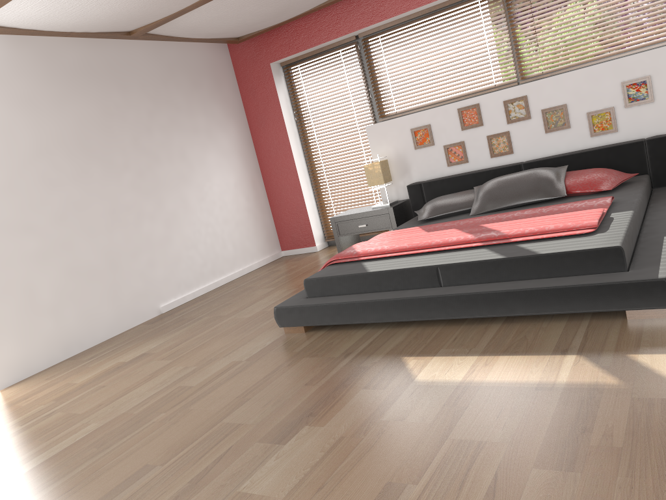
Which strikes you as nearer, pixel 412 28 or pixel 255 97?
pixel 412 28

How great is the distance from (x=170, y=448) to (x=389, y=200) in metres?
3.80

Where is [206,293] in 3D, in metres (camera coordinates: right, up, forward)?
(-1.25, -0.43, 5.68)

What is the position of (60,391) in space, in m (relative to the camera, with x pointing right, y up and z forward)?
(-1.72, -0.89, 3.64)

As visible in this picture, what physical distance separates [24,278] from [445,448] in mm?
3537

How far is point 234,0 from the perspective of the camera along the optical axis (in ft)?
14.8

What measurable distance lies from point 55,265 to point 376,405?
3.16 m

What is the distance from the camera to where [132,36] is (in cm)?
484

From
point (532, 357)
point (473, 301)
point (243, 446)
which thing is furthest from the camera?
point (473, 301)

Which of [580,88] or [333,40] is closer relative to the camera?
[580,88]

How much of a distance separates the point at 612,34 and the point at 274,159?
3.52 m

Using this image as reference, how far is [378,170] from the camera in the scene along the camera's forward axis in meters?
5.41

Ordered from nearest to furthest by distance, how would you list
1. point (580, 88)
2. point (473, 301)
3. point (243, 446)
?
1. point (243, 446)
2. point (473, 301)
3. point (580, 88)

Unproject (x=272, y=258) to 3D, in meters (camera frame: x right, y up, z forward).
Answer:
(-0.70, -0.10, 6.60)

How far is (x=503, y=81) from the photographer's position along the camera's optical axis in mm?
5242

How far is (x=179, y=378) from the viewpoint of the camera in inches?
131

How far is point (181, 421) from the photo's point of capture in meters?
2.70

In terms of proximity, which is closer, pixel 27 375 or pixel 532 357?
pixel 532 357

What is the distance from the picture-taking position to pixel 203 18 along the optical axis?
476 cm

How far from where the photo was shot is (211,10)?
15.2 feet

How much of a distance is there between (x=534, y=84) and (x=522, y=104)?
0.18 metres

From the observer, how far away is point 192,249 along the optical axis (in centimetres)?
564

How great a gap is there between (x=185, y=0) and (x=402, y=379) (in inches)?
127
